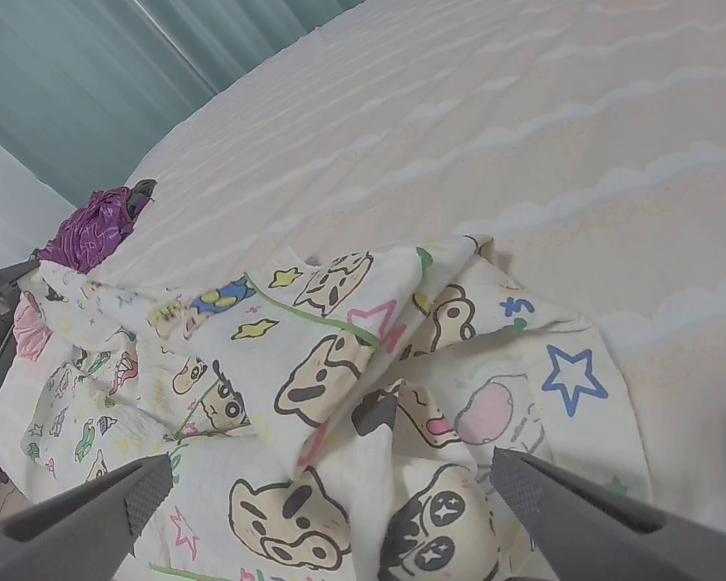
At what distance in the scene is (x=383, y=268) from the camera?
0.138 m

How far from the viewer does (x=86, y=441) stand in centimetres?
24.0

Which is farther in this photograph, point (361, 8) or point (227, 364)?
point (361, 8)

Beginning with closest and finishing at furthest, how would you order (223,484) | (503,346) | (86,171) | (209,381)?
(223,484), (503,346), (209,381), (86,171)

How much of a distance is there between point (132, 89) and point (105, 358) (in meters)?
1.825

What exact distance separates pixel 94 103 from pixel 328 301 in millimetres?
2221

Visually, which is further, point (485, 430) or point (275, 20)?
point (275, 20)

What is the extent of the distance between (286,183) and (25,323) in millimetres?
738

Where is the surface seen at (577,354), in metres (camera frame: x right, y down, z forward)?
(0.084, 0.025, 0.122)

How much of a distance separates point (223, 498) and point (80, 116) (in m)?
2.362

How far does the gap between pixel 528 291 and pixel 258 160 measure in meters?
0.381

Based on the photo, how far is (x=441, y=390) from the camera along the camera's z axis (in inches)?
5.60

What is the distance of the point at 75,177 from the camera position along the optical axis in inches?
71.04

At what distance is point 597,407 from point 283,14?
168.6 cm

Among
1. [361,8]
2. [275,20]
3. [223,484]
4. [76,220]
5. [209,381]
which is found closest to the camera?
[223,484]

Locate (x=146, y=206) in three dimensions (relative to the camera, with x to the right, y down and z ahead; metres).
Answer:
(-0.487, -0.193, 0.665)

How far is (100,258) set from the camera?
619mm

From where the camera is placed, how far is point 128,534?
0.059 metres

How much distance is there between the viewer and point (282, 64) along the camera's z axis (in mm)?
843

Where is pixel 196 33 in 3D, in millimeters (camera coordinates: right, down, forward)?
(-736, -1192, 1218)

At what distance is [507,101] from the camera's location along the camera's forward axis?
0.231 meters

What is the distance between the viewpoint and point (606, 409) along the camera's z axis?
10.6 cm

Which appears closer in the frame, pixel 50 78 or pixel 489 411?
pixel 489 411
